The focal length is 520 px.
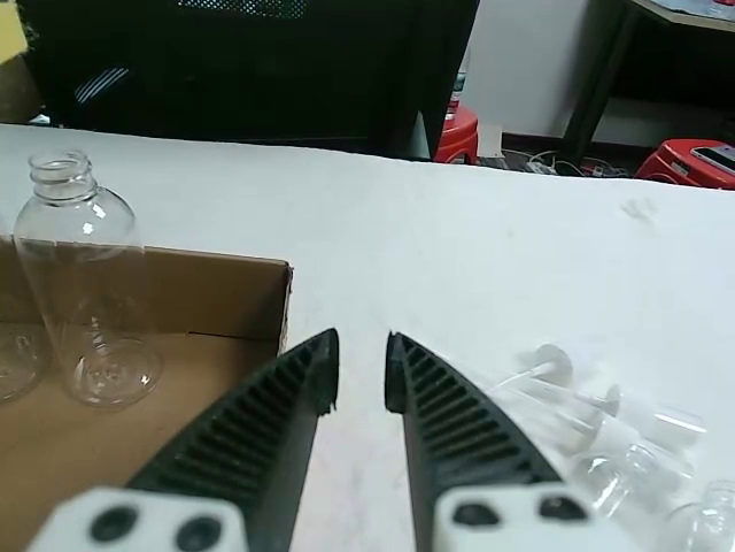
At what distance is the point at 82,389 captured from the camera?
10.32 inches

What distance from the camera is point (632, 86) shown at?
166.7cm

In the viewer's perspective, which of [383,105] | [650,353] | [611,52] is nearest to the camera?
[650,353]

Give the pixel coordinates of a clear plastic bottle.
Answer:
(92, 288)

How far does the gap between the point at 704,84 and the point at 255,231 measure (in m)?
1.795

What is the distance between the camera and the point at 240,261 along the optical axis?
269 millimetres

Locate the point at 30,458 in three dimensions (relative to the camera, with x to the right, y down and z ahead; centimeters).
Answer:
(-15.8, 9.0, 24.9)

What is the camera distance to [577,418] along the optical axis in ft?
0.937

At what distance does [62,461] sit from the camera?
0.815 ft

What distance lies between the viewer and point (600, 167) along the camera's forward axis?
1753 mm

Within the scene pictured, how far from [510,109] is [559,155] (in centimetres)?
24.0

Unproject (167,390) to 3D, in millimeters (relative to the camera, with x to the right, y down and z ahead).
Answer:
(-106, 65, 283)

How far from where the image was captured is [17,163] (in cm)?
45.5

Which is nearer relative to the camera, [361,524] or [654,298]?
[361,524]

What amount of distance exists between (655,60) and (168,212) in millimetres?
1700

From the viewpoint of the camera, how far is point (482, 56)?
1.672 m

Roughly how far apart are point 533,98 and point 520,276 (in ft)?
5.118

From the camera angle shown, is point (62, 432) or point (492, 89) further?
point (492, 89)
